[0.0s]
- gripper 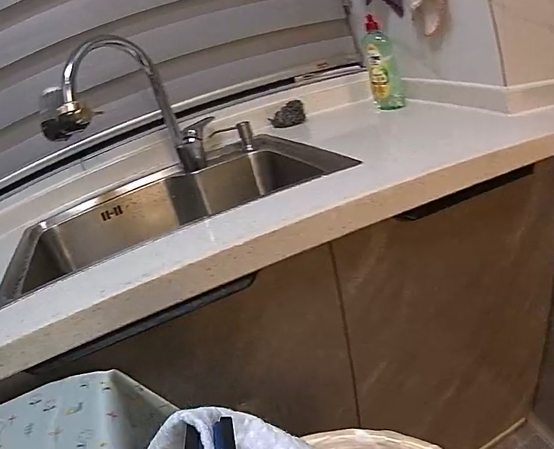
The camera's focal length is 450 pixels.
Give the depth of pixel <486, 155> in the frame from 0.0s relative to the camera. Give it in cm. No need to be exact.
61
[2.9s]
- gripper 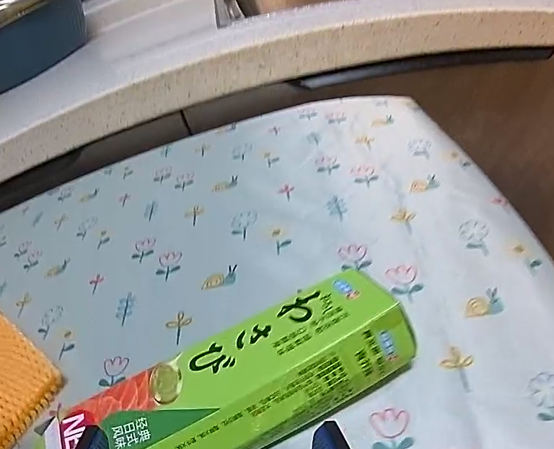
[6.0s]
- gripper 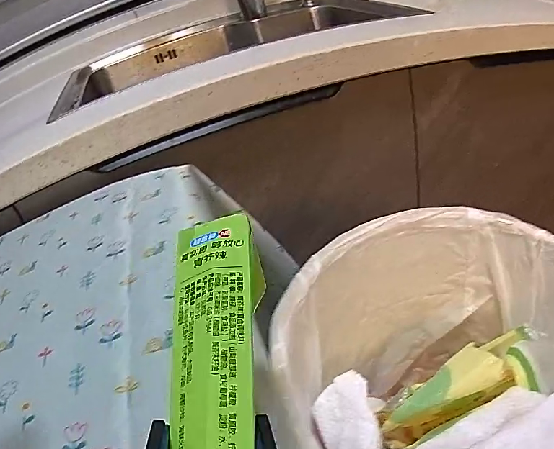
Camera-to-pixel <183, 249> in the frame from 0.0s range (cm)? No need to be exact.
52
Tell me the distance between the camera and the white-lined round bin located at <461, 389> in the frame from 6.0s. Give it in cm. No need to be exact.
29
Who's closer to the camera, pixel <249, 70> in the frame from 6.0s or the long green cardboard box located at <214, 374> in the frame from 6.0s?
long green cardboard box located at <214, 374> in the frame from 6.0s
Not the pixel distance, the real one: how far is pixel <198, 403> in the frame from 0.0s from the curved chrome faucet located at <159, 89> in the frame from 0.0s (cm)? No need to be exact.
60
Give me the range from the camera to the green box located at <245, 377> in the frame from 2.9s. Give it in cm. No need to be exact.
16
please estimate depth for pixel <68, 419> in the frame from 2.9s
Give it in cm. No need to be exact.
16
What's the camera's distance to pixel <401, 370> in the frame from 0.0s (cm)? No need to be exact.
68
